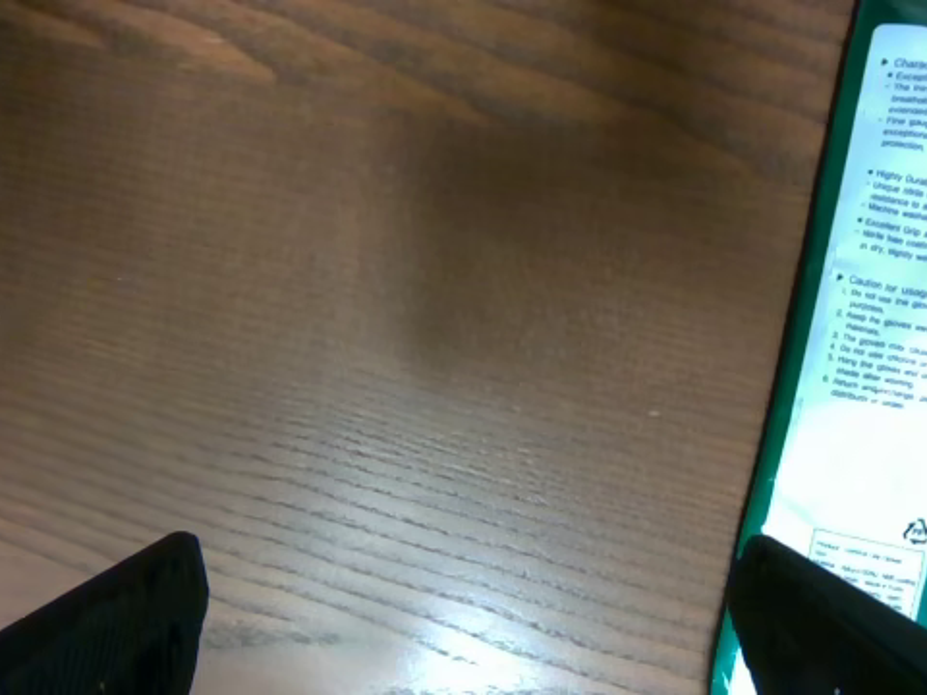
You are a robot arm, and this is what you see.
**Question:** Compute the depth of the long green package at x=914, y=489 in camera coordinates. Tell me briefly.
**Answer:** The depth of the long green package at x=914, y=489 is 0.190m.

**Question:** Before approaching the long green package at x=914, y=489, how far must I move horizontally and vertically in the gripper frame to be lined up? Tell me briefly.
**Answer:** Move the gripper 0.139m right and 0.050m down.

